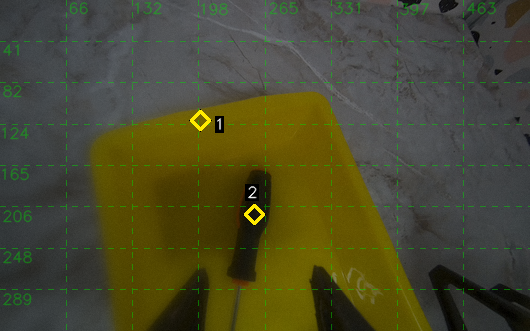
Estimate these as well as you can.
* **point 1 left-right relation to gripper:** Left
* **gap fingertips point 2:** 0.072 m
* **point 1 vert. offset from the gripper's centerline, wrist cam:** 0.058 m up
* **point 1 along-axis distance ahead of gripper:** 0.081 m
